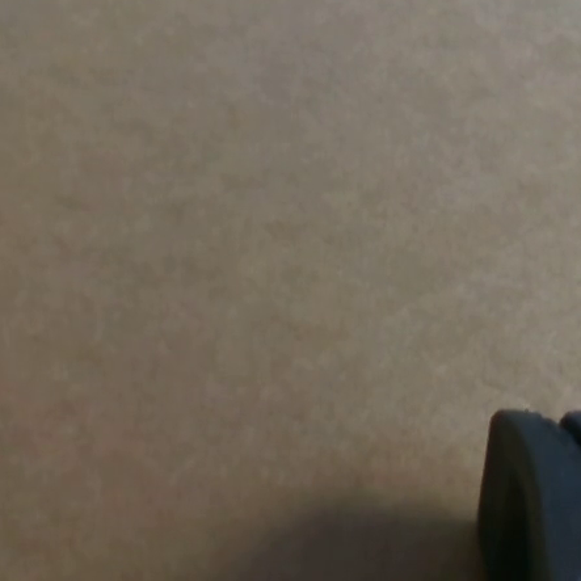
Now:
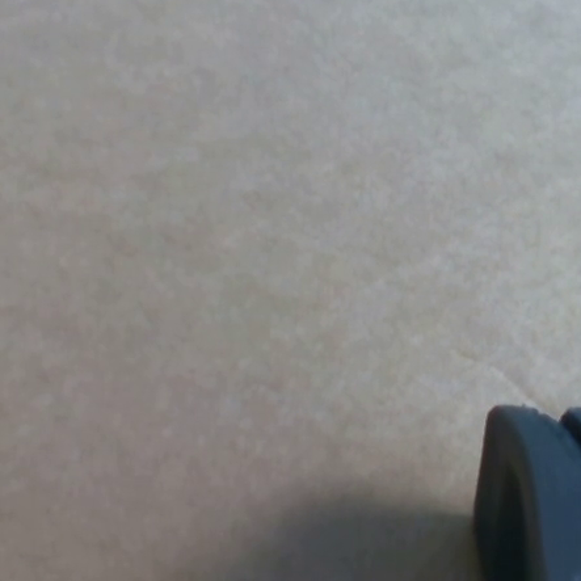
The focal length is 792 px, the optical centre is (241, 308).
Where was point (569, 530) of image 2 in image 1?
on the gripper
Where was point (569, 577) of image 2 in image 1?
on the gripper
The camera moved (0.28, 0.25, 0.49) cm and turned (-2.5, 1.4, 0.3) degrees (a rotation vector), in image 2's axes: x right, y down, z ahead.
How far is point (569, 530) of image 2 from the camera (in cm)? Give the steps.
Same point in image 1: it moves with the camera, so can't triangulate
Depth ~ 8.0 cm
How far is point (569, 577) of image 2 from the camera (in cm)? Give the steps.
Same point in image 1: it moves with the camera, so can't triangulate
Depth ~ 7.0 cm
